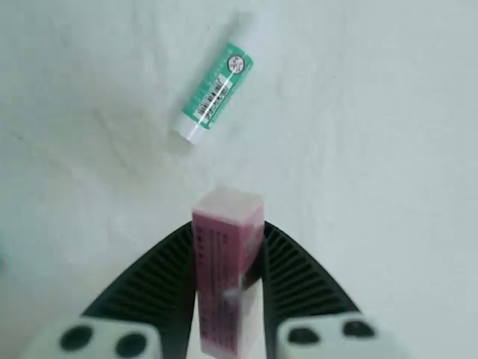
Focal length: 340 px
Edge to edge, the green tube at x=213, y=89 spans 2.0 centimetres.
Straight-line distance, the green tube at x=213, y=89 to the pink eraser at x=227, y=299: 13.1 centimetres.
The green tube at x=213, y=89 lies at roughly 20.3 centimetres from the camera.
In this image, the depth of the pink eraser at x=227, y=299 is roughly 11.5 centimetres.
At its longest, the green tube at x=213, y=89 measures roughly 7.9 centimetres.
